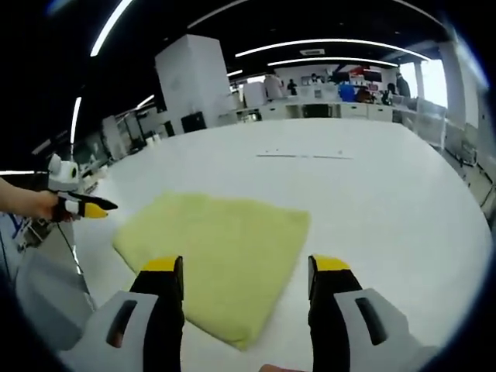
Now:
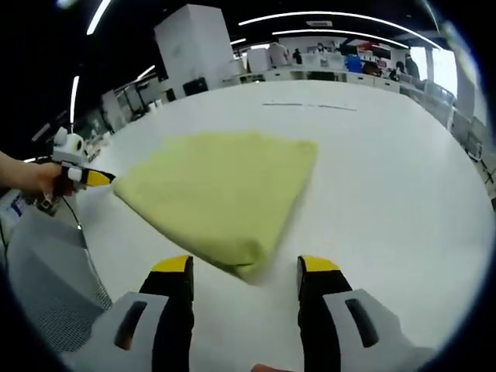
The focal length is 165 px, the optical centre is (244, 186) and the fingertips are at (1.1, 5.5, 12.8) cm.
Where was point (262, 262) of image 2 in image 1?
[253, 338]
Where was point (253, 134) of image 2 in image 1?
[246, 201]
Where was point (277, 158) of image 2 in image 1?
[268, 234]
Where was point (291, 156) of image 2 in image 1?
[281, 232]
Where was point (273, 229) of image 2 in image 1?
[263, 311]
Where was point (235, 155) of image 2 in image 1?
[227, 227]
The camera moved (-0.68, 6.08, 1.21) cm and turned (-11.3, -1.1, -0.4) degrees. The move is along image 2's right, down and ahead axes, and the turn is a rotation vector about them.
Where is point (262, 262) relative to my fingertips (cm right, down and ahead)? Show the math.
Match in image 1: (253, 338)
Lens distortion: too large to triangulate
Depth by eye ≈ 12.3 cm
Right of the camera ≈ 1.4 cm
Down from the camera ≈ 6.2 cm
From the fingertips = (right, down, depth) - fingertips = (1.4, 6.2, 12.3) - (1.1, 5.5, 12.8) = (0.3, 0.7, -0.5) cm
Would the fingertips close on that exact spot? yes
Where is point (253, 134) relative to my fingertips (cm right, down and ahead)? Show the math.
Match in image 1: (246, 201)
Lens distortion: small
Without the rotation = (246, 201) rotated by (11.3, 1.1, 0.4) degrees = (249, 168)
Shift in y = 168 - 134 = 34 px
Pixels from centre = 168 - 186 = -18 px
Depth = (focal length * move down - pixels from centre * move ahead) / shift = (165 * 6.08 - (-18) * 1.21) / 34 = (1003.2 - (-21.78)) / 34 = 1024.98 / 34 = 30.1 cm
Right of the camera ≈ 1.5 cm
Down from the camera ≈ -9.8 cm
From the fingertips = (right, down, depth) - fingertips = (1.5, -9.8, 30.1) - (1.1, 5.5, 12.8) = (0.4, -15.3, 17.3) cm
Would the fingertips close on that exact spot? no
